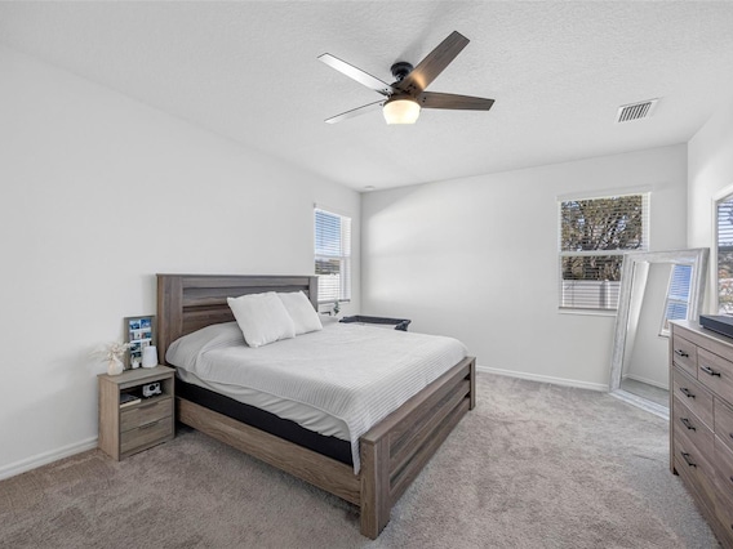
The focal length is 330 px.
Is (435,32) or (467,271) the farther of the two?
(467,271)

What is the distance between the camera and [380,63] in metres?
2.13

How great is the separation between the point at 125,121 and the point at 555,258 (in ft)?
14.7

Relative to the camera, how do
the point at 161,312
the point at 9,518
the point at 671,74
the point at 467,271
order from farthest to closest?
1. the point at 467,271
2. the point at 161,312
3. the point at 671,74
4. the point at 9,518

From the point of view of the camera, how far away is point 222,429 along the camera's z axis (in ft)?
7.70

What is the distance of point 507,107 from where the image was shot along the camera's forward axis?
266cm

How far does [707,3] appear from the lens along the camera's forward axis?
161 cm

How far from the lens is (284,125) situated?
3.08 meters

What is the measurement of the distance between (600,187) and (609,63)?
6.50 feet

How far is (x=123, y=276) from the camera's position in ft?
8.73

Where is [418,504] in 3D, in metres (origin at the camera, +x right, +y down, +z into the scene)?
(0.30, 1.31, 1.87)

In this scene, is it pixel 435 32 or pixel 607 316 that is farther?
pixel 607 316

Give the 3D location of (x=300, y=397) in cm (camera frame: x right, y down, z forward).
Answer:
(-38, 71, 192)

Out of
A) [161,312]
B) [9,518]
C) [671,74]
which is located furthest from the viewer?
[161,312]

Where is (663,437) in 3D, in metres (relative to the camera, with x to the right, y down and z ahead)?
(2.37, 1.30, 2.56)

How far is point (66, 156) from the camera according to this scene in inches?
94.3

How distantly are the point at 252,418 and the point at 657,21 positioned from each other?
3293mm

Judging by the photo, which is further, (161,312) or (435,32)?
(161,312)

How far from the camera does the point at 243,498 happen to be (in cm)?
194

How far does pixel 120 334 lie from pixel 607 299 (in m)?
4.83

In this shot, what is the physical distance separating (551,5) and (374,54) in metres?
0.97

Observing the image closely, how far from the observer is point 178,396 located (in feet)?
8.88

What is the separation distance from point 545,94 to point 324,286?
11.3ft
